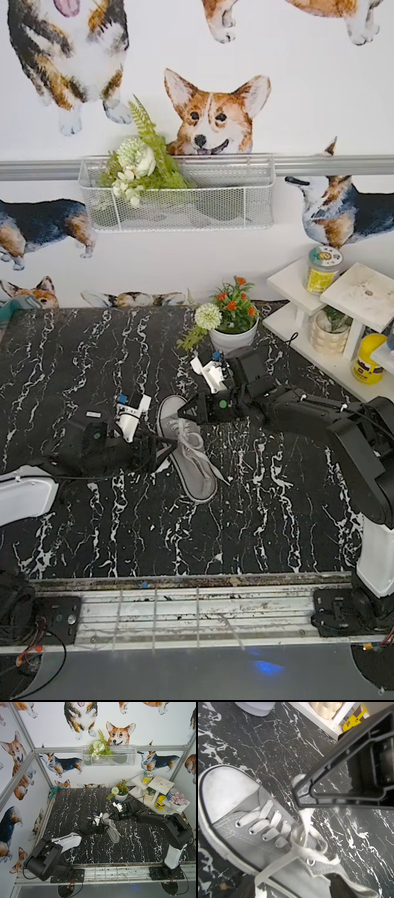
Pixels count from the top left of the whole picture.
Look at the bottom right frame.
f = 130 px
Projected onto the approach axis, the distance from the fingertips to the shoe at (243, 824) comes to 0.052 m.
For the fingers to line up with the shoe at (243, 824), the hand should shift 0.055 m left.
